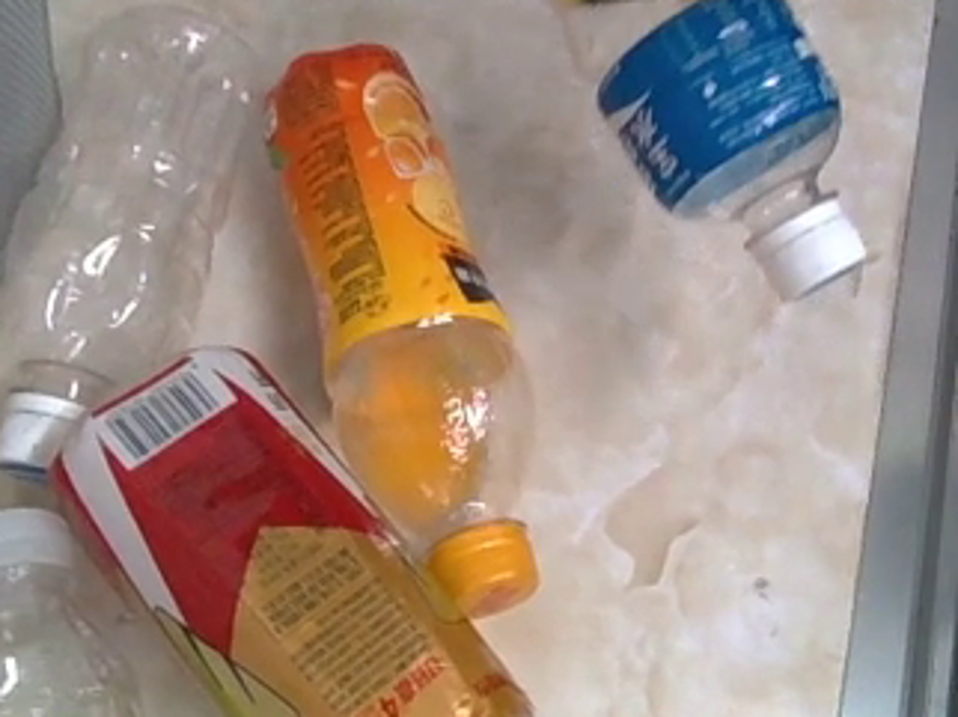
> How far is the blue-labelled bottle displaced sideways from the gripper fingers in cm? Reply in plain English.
Compared with the fingertips, the blue-labelled bottle sits off to the side by 4.9 cm right.
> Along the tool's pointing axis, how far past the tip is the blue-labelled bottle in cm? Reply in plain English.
Depth-wise, along the approach, the blue-labelled bottle lies in front of the fingers by 24.5 cm.
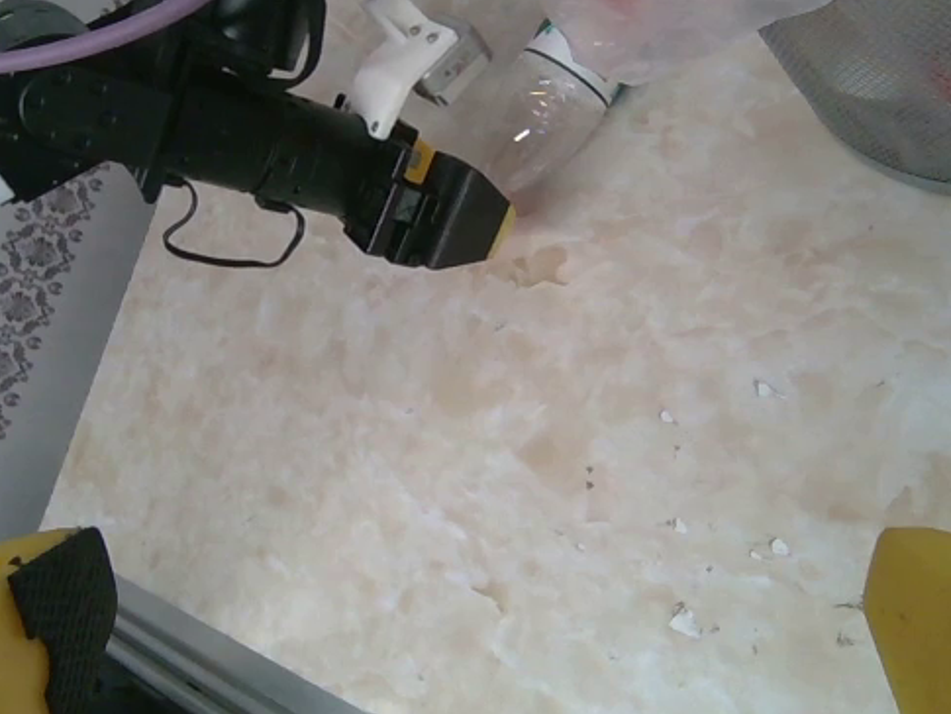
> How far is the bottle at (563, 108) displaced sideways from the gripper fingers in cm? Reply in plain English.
Compared with the fingertips, the bottle at (563, 108) sits off to the side by 4.8 cm right.
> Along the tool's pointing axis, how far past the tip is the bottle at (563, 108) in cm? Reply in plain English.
Depth-wise, along the approach, the bottle at (563, 108) lies in front of the fingers by 39.0 cm.
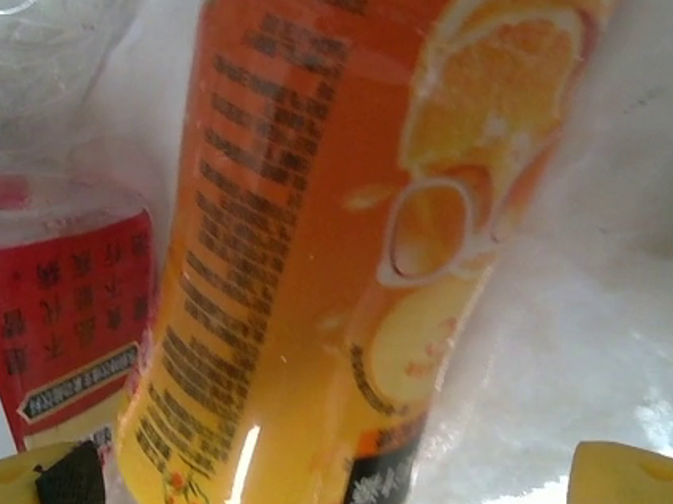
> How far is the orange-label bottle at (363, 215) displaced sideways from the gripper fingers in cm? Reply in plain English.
Compared with the fingertips, the orange-label bottle at (363, 215) sits off to the side by 0.4 cm right.
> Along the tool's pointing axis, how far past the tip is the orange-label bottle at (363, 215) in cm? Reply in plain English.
Depth-wise, along the approach, the orange-label bottle at (363, 215) lies in front of the fingers by 0.7 cm.
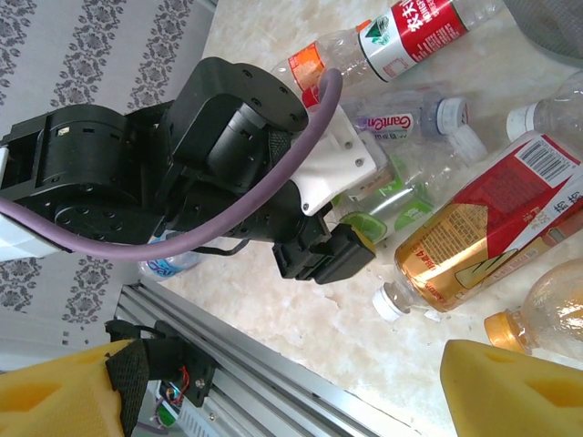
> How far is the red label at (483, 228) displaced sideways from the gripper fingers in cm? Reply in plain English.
Compared with the fingertips, the red label at (483, 228) sits off to the side by 13.2 cm right.
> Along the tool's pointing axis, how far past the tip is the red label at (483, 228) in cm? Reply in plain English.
Depth-wise, along the approach, the red label at (483, 228) lies in front of the fingers by 15.0 cm.
